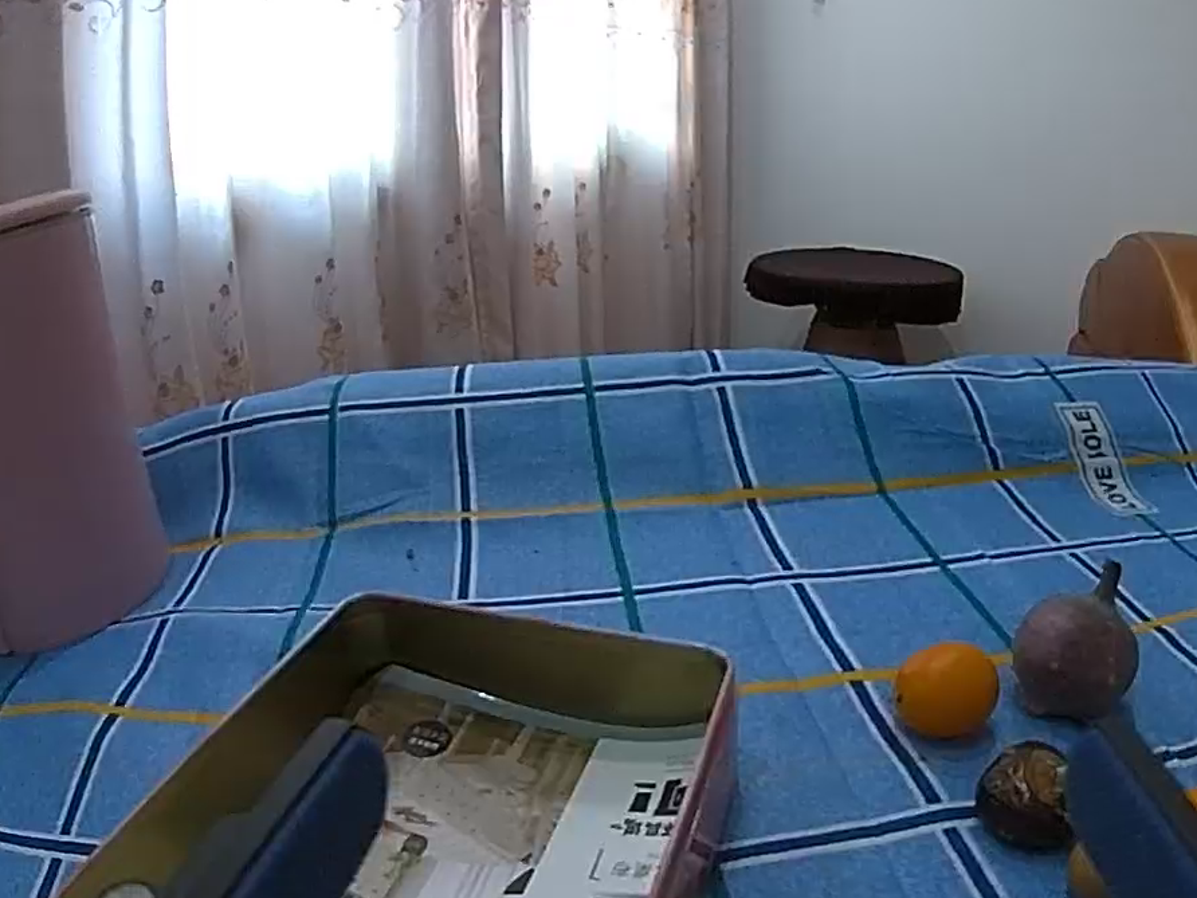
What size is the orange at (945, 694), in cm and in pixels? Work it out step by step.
True size ≈ 3.5 cm
Edge pixels: (945, 643), (945, 740)
Size in the image = 740 − 643 = 97 px
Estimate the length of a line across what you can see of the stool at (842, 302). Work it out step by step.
True size ≈ 57.4 cm
Edge pixels: (746, 292), (958, 315)
Size in the image = √((958 − 746)² + (315 − 292)²) = 213 px
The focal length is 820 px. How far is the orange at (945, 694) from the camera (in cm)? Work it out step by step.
Depth = focal length × true size / size in the image = 820 × 3.5 / 97 = 29.6 cm
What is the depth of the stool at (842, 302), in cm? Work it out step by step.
Depth = focal length × true size / size in the image = 820 × 57.4 / 213 = 221.0 cm
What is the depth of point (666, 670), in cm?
26.9
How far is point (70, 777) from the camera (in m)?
0.226
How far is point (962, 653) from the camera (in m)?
0.286
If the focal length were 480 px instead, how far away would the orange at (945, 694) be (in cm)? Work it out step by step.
Depth = focal length × true size / size in the image = 480 × 3.5 / 97 = 17.3 cm
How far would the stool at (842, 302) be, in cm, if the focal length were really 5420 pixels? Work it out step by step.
Depth = focal length × true size / size in the image = 5420 × 57.4 / 213 = 1460.6 cm
